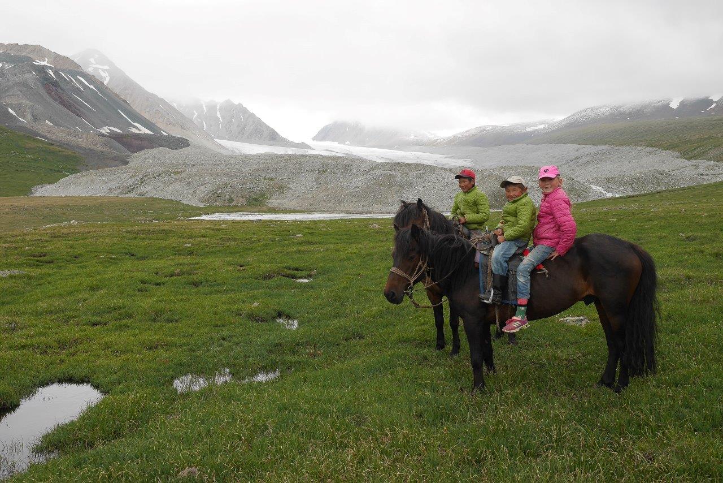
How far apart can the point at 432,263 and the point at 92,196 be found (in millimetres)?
91346

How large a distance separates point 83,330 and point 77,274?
386 inches

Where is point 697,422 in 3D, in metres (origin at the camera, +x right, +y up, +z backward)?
(4.64, -2.50, -5.32)

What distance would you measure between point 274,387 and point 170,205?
72501mm

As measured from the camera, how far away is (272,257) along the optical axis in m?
25.8

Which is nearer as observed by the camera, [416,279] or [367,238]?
[416,279]

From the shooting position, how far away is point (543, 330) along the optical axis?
11.0 metres

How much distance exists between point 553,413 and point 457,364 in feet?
10.6

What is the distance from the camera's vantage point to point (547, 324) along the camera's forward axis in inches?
452

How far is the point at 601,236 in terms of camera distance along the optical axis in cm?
770

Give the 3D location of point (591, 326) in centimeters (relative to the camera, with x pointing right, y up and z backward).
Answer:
(639, -236, -1069)

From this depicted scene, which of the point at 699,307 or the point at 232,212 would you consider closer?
the point at 699,307

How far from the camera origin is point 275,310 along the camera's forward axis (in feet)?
50.5

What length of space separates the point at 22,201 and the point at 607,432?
288 feet

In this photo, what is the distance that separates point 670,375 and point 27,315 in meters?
19.3

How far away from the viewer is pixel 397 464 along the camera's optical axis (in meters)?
4.98

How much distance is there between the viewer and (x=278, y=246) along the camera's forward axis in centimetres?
2961

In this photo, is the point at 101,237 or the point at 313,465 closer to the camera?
the point at 313,465

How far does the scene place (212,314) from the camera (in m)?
14.8

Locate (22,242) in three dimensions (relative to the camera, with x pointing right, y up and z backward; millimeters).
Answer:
(-25323, -105, -28750)

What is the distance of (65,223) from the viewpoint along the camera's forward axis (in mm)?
44469

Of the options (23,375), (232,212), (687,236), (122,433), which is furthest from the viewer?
(232,212)

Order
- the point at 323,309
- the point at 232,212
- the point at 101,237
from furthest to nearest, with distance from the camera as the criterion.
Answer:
the point at 232,212 > the point at 101,237 > the point at 323,309
